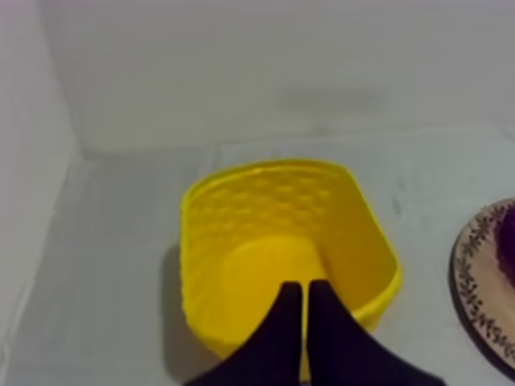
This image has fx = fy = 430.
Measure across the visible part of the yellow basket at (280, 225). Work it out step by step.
Physical size: about 19.2 cm
Opposite edges: (181, 271), (381, 234)
Apparent size = sqrt((381 - 181)^2 + (271 - 234)^2) = 203 px
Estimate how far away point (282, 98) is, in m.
0.695
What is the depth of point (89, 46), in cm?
60.0
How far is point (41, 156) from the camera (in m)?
0.574
